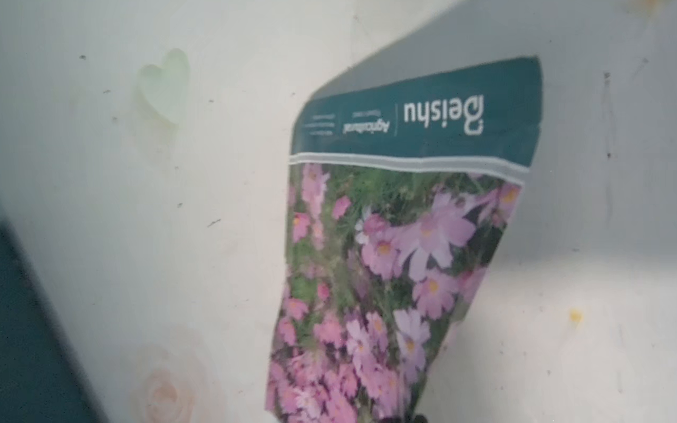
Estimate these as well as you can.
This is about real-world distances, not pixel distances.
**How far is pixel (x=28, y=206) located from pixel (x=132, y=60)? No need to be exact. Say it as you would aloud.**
Twelve centimetres.

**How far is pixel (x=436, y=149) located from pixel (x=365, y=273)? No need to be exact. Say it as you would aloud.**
Four centimetres.

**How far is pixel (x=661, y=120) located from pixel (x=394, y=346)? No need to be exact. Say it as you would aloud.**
Eleven centimetres.

